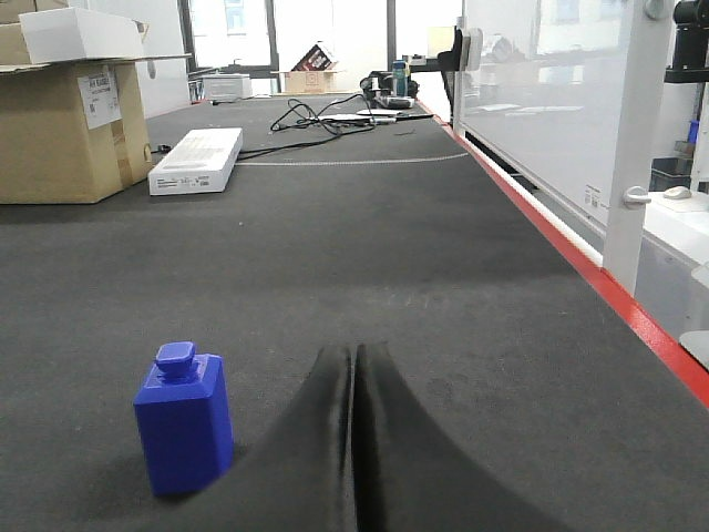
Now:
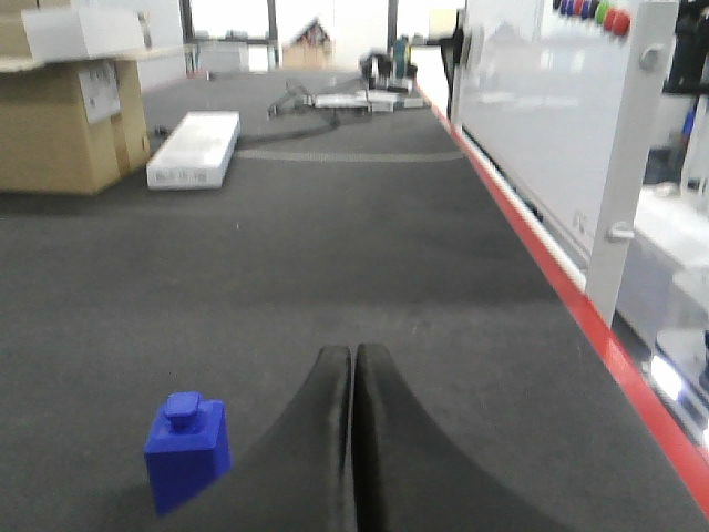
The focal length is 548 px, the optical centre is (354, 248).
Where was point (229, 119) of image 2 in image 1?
[232, 131]
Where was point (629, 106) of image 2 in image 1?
[638, 61]
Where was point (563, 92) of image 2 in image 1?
[567, 70]
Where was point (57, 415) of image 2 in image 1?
[48, 394]
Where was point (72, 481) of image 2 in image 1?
[61, 455]
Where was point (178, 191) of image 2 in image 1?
[180, 196]
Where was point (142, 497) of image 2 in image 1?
[136, 467]
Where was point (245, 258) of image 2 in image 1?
[248, 250]
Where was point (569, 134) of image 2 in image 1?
[576, 110]
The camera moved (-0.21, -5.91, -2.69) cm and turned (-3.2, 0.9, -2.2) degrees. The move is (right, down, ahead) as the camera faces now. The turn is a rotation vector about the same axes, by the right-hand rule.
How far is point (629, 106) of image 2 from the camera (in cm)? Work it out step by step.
Match in image 1: (638, 61)
Lens distortion: small
Corrected for the turn = (638, 61) rotated by (3.2, -0.9, 2.2) degrees = (640, 39)
Shift in y = 39 - 106 = -67 px
Pixels from centre = 39 - 248 = -209 px
Depth = (focal length * move down - pixels from centre * move ahead) / shift = (548 * (-5.91) - (-209) * (-2.69)) / (-67) = (-3238.68 - 562.21) / (-67) = -3800.89 / (-67) = 56.7 cm
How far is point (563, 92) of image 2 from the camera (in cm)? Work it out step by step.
Match in image 1: (567, 70)
Lens distortion: small
Corrected for the turn = (567, 70) rotated by (3.2, -0.9, 2.2) degrees = (569, 45)
Shift in y = 45 - 92 = -47 px
Pixels from centre = 45 - 248 = -203 px
Depth = (focal length * move down - pixels from centre * move ahead) / shift = (548 * (-5.91) - (-203) * (-2.69)) / (-47) = (-3238.68 - 546.07) / (-47) = -3784.75 / (-47) = 80.5 cm
